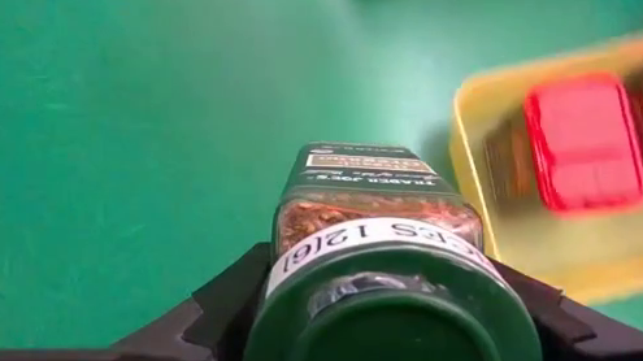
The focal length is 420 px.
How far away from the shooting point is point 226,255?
11.63 inches

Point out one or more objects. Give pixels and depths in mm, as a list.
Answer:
- green cap (389, 342): 58 mm
- dark green-topped jar (376, 234): 67 mm

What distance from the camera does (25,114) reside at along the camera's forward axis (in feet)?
1.09

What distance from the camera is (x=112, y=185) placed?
31.3 cm

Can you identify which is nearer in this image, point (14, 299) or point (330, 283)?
point (330, 283)

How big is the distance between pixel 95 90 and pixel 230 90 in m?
0.11

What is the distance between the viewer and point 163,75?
1.059ft

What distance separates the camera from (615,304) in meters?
0.26

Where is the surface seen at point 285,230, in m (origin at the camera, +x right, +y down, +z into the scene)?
(-0.007, 0.010, 0.082)

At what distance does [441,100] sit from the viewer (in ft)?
0.97

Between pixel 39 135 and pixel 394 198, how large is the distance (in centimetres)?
33.8

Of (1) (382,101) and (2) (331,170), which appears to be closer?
(2) (331,170)

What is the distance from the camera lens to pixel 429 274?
61 millimetres

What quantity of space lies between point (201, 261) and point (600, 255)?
26.5 cm

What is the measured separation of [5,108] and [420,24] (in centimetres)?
32.9

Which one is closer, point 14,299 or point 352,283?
point 352,283

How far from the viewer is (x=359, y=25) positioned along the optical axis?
1.024ft

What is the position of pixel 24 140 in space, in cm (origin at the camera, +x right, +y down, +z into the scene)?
(-23.2, -3.1, 32.7)
